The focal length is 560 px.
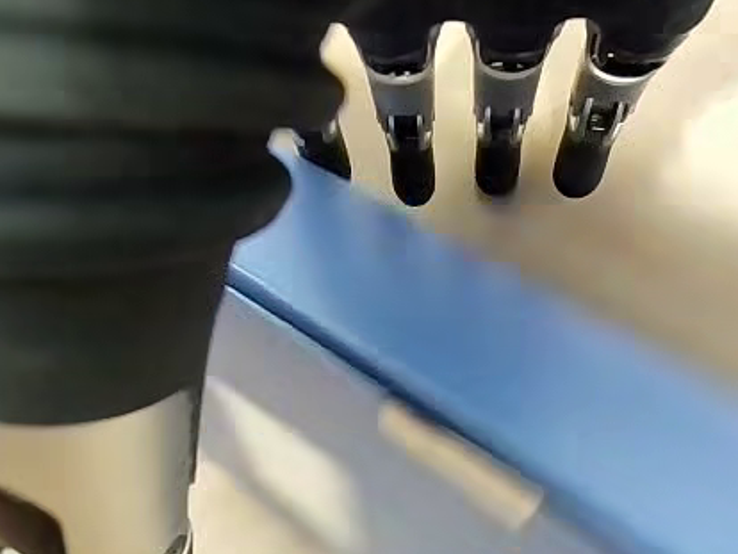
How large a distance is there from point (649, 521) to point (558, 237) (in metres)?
0.08

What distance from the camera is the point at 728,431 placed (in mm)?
111

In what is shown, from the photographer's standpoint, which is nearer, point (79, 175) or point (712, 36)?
point (79, 175)

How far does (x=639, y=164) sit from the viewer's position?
0.498ft

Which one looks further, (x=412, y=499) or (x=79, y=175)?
(x=412, y=499)

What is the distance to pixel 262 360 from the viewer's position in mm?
155

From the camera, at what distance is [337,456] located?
6.61 inches

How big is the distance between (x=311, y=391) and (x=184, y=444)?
0.05 meters

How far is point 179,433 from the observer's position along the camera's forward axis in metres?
0.10

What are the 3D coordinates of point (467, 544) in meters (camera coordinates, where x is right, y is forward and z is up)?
(0.027, 0.152, -0.075)

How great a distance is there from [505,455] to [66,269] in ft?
0.31

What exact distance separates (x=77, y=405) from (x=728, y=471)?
112 mm

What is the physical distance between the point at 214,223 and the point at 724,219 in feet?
0.45

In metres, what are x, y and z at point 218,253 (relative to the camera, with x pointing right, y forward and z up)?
(-0.018, 0.067, 0.003)

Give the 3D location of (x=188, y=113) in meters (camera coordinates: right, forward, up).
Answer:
(-0.015, 0.048, 0.013)

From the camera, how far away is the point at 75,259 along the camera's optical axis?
0.05 m

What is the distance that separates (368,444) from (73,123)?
13.0cm

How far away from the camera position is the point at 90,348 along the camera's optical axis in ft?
0.21

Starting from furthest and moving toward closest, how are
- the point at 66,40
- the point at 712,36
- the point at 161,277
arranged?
1. the point at 712,36
2. the point at 161,277
3. the point at 66,40

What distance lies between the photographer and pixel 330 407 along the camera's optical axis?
5.99 inches

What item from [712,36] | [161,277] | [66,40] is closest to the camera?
[66,40]

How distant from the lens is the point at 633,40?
0.325ft

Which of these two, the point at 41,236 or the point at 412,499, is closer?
the point at 41,236
